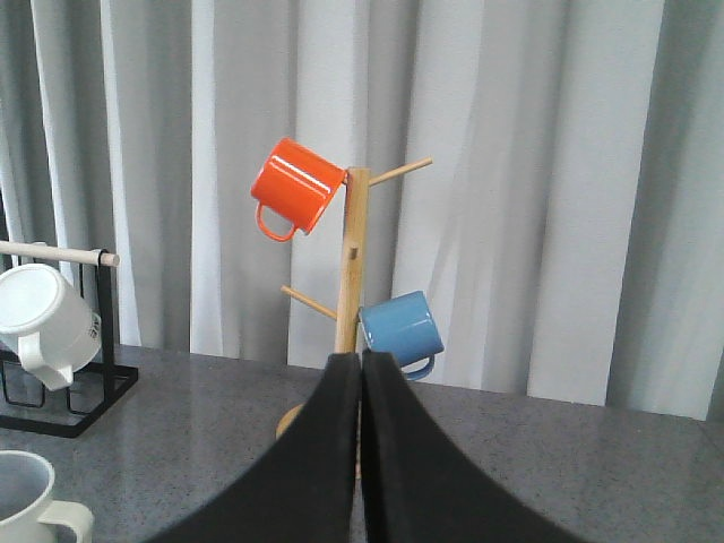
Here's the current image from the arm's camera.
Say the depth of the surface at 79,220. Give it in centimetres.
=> 77.6
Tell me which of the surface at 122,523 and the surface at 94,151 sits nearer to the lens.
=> surface at 122,523
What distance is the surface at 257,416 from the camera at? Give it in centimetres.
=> 63.0
